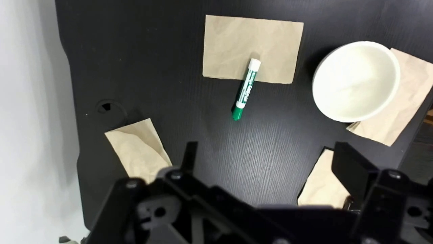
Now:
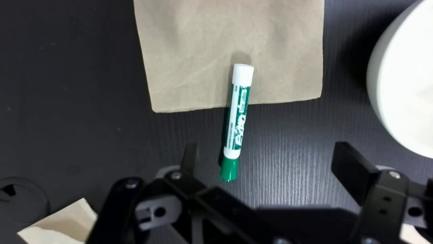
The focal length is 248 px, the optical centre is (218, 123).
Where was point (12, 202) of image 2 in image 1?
[106, 114]
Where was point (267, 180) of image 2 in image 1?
[255, 123]
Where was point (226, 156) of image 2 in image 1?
[237, 106]
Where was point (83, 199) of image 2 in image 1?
[148, 119]
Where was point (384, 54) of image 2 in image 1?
[320, 68]
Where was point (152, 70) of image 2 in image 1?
[207, 53]
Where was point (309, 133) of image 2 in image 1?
[282, 101]
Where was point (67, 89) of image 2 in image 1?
[157, 55]
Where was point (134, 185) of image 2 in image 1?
on the gripper
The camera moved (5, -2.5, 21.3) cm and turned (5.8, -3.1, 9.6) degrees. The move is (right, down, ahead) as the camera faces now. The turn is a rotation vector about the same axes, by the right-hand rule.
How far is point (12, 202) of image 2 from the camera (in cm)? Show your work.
Match in image 1: (106, 114)
Lens distortion: small
With the camera's turn undone = (106, 114) rotated by (-5.8, 3.1, -9.6) degrees = (123, 156)
Shift in x = 123 - 12 = 111 px
Pixels from centre = 123 - 218 = -95 px
Depth = (focal length · move right - pixels from centre · move ahead) / shift = (248 · 5 - (-95) · 21.3) / 111 = (1240 - (-2023.5)) / 111 = 3263.5 / 111 = 29.4 cm
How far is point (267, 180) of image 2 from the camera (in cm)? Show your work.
Match in image 1: (255, 123)
Lens distortion: small
With the camera's turn undone = (255, 123) rotated by (-5.8, 3.1, -9.6) degrees = (271, 141)
Shift in y = 141 - 180 = -39 px
Pixels from centre = 141 - 123 = 18 px
Depth = (focal length · move down - pixels from centre · move ahead) / shift = (248 · (-2.5) - 18 · 21.3) / (-39) = (-620 - 383.4) / (-39) = -1003.4 / (-39) = 25.7 cm
